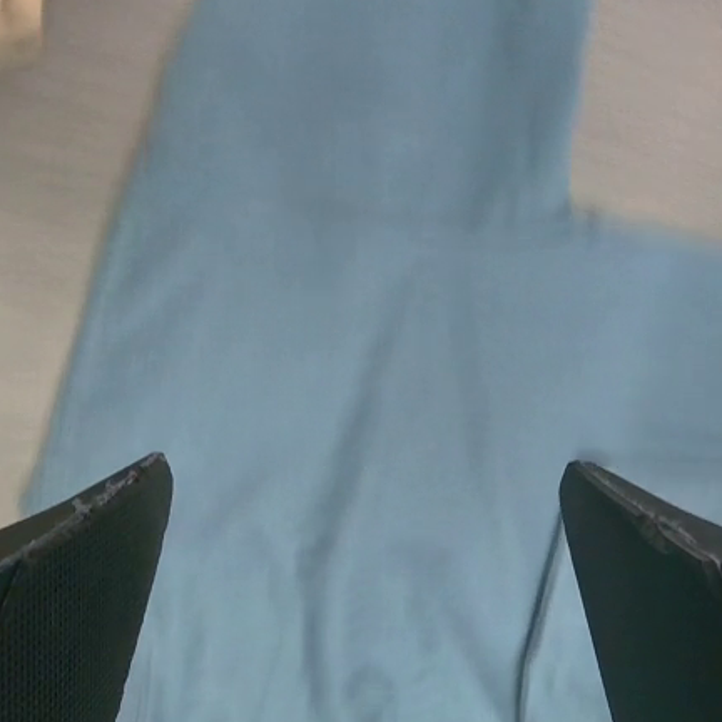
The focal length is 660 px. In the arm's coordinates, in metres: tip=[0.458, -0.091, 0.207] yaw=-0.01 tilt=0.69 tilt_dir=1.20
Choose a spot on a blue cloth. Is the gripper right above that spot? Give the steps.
Blue cloth: pixel (368, 328)
Where the gripper would land: (268, 340)
Offset right in the picture ~ 0.051 m
Offset up in the picture ~ 0.004 m
Picture right, in the arm's axes = (cos(yaw), sin(yaw)) = (cos(-0.01), sin(-0.01)) = (1.000, -0.010)
Picture up, in the arm's axes = (-sin(yaw), cos(yaw)) = (0.010, 1.000)
Move = offset right * picture right + offset up * picture up = 0.051 * (1.000, -0.010) + 0.004 * (0.010, 1.000) = (0.051, 0.003) m
Target = tip + move = (0.458, -0.091) + (0.051, 0.003) = (0.509, -0.088) m
Distance to move = sqrt(0.051**2 + 0.003**2) = 0.051 m
Lined up (within 0.02 m)? 0.051 >= 0.02, so no
